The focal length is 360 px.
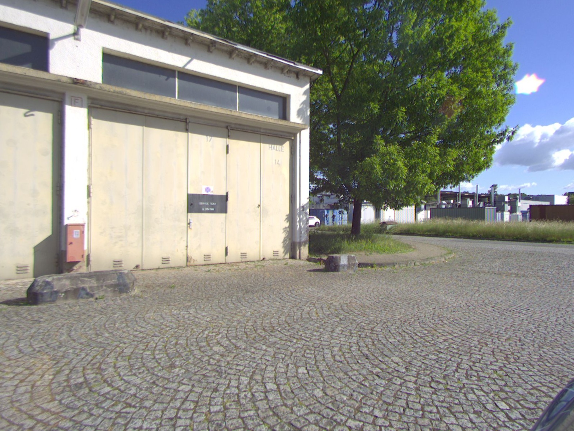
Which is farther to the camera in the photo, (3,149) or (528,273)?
(528,273)

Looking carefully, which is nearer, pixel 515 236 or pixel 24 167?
pixel 24 167

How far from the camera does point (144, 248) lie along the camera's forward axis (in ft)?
27.6

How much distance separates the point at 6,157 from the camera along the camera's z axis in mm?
6949

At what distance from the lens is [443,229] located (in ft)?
99.9

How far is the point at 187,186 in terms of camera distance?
8999mm

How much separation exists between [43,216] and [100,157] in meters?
1.62

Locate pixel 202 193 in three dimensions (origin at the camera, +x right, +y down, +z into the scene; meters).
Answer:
(-2.19, -0.55, 9.24)

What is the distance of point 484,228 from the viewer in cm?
2808

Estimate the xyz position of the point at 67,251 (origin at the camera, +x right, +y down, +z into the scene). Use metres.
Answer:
(-4.42, 0.71, 7.21)

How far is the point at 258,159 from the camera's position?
10204mm

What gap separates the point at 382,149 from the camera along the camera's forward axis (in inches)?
445

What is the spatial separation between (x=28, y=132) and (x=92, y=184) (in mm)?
1475

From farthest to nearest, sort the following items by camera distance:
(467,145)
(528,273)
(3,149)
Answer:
(467,145) > (528,273) > (3,149)

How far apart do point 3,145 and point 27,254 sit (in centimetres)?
210

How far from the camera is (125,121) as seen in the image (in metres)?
8.17

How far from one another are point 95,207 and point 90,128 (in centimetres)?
166

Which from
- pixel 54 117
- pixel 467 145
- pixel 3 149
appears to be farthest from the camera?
pixel 467 145

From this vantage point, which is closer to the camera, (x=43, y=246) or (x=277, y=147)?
(x=43, y=246)

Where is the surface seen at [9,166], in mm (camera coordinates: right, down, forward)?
(-5419, -920, 6976)

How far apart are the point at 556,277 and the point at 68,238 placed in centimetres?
1104

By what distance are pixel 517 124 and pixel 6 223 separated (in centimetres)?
1651

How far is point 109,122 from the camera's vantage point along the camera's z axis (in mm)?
7977
